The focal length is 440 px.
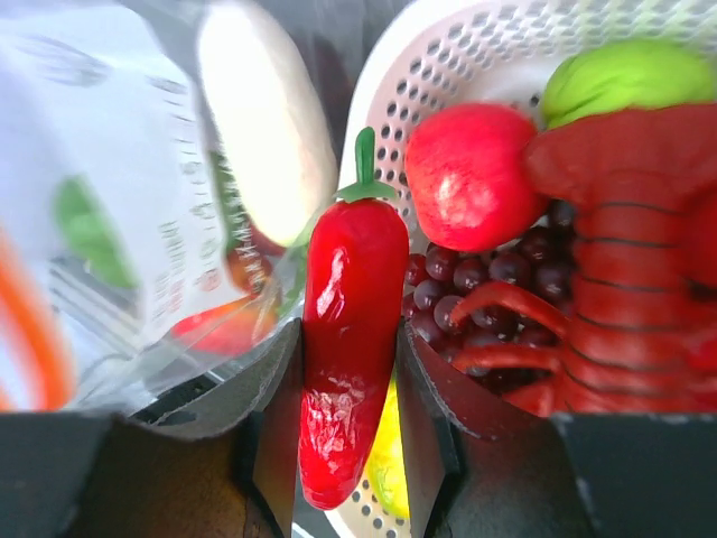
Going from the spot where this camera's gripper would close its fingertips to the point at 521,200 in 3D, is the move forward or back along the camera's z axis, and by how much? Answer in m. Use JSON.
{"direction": "forward", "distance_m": 0.054}

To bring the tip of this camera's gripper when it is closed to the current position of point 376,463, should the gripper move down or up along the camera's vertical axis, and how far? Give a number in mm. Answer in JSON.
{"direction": "down", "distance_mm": 108}

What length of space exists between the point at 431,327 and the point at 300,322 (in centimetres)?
12.0

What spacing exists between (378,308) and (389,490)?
21.2 centimetres

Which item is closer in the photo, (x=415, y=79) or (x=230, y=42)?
(x=230, y=42)

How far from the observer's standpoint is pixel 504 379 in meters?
0.22

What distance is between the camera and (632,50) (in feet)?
0.57

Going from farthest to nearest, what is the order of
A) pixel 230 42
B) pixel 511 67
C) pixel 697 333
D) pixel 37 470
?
pixel 511 67 > pixel 230 42 > pixel 697 333 > pixel 37 470

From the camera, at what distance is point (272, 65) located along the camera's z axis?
0.661ft

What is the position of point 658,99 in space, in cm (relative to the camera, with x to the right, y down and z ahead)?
(11.7, -6.6, 16.8)

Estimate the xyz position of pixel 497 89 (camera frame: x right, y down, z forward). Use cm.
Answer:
(8.2, -10.4, 25.2)

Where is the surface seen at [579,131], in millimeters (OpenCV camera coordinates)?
(90, -56, 175)

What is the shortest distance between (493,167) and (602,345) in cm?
8.9

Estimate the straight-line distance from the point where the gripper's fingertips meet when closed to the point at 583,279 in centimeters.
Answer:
9.1

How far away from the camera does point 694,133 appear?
15.3 centimetres

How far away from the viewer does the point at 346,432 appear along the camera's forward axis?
5.76 inches

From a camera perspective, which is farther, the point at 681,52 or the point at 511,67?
the point at 511,67

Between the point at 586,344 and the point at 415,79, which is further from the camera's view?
the point at 415,79

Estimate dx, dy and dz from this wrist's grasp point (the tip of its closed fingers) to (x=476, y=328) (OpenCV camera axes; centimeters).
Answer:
(6.5, 1.0, 8.2)

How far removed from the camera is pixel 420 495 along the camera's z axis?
0.09 m

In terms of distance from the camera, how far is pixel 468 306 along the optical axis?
21.1 centimetres

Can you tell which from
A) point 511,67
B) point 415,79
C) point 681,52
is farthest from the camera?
point 511,67

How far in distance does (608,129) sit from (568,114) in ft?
0.08

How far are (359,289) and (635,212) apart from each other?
0.348ft

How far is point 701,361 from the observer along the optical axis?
0.490ft

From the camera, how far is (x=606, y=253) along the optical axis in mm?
157

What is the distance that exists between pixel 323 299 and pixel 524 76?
194mm
